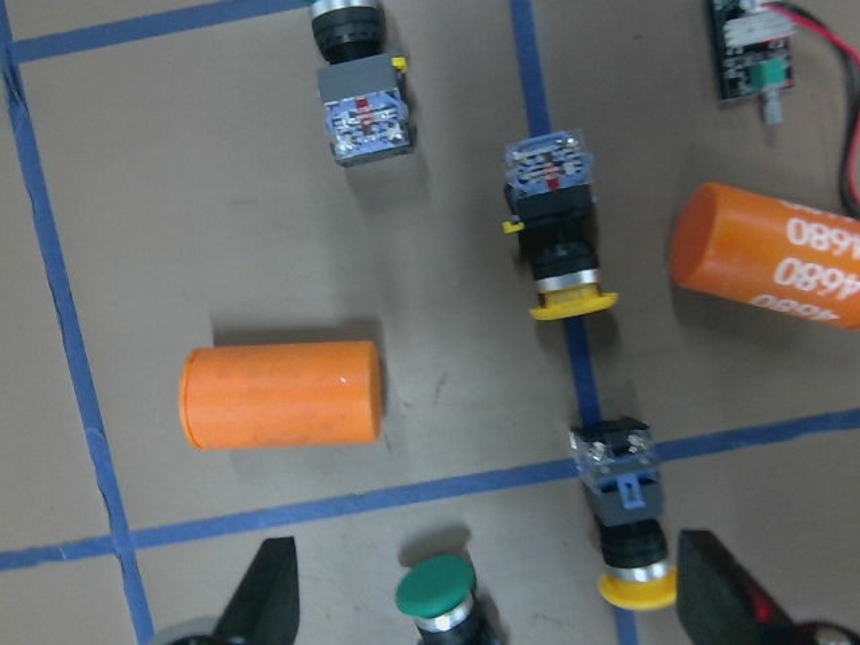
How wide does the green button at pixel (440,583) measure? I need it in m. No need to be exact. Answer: ~0.04 metres
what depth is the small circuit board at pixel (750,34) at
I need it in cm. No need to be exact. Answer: ~27 centimetres
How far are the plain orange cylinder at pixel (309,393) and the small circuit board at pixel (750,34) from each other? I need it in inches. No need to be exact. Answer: ~10 inches
